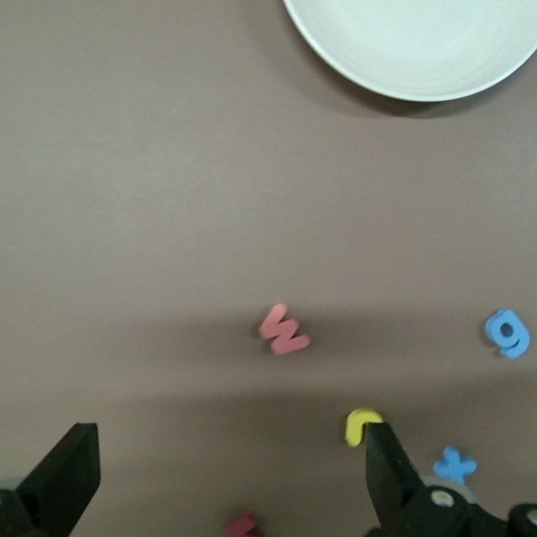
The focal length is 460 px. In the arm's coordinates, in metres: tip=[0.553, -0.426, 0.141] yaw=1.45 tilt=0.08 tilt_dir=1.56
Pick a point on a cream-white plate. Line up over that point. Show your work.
Cream-white plate: pixel (416, 38)
Spot straight below the gripper: (230, 333)
Error right in the picture ≈ 0.133 m
Error up in the picture ≈ 0.201 m
Picture right, in the arm's axes = (cos(yaw), sin(yaw)) = (cos(1.45), sin(1.45)) = (0.121, 0.993)
Picture up, in the arm's axes = (-sin(yaw), cos(yaw)) = (-0.993, 0.121)
Move = error right · picture right + error up · picture up = 0.133 · (0.121, 0.993) + 0.201 · (-0.993, 0.121) = (-0.184, 0.156) m
Target = tip + move = (0.553, -0.426) + (-0.184, 0.156) = (0.369, -0.270) m
Length of the move = √((-0.184)² + 0.156²) = 0.241 m
Lined up before moving (within 0.02 m)? 0.241 ≥ 0.02, so no
